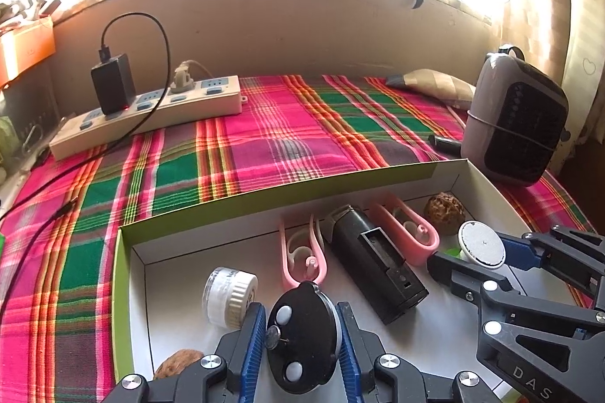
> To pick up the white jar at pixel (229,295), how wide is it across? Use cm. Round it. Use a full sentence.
The breadth of the white jar at pixel (229,295) is about 2 cm.
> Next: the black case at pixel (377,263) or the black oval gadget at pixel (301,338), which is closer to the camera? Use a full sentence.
Of the black case at pixel (377,263) and the black oval gadget at pixel (301,338), the shallower in depth is the black oval gadget.
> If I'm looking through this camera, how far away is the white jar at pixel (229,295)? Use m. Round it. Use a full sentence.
Along the camera's viewing axis, the white jar at pixel (229,295) is 0.11 m out.
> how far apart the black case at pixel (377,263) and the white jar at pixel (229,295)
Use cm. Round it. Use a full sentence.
The segment joining the black case at pixel (377,263) and the white jar at pixel (229,295) has a length of 7 cm.
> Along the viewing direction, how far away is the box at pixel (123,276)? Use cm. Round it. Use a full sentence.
The distance between the lens and the box at pixel (123,276) is 11 cm.
